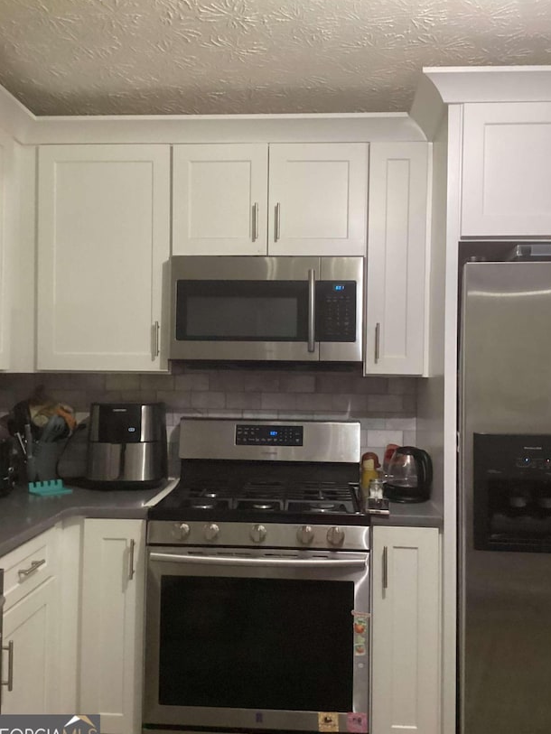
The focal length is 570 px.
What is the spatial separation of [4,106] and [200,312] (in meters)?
1.02

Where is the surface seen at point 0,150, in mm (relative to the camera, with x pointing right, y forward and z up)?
(-1035, 2133, 816)

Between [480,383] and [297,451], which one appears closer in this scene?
[480,383]

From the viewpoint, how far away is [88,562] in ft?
6.43

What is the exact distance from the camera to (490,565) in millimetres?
1801

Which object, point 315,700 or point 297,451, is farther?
point 297,451

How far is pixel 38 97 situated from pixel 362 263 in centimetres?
137

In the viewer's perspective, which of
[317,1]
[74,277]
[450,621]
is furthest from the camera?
[74,277]

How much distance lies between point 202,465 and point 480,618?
3.91ft

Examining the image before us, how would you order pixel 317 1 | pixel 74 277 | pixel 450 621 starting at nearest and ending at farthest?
pixel 317 1 → pixel 450 621 → pixel 74 277

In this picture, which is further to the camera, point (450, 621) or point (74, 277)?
point (74, 277)

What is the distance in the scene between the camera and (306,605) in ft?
6.27

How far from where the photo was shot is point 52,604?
6.25 feet

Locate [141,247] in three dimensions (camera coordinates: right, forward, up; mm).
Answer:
(-532, 2247, 473)

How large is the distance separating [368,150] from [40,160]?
1.30m

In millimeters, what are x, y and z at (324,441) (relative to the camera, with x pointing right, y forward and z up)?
(205, 2360, -312)

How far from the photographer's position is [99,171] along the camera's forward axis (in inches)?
88.7

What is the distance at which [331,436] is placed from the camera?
2362mm

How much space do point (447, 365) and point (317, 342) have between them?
50 cm

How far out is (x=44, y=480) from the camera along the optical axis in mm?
2293

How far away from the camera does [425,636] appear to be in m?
1.91

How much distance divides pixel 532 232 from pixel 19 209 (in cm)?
194

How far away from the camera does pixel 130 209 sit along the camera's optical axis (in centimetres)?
225
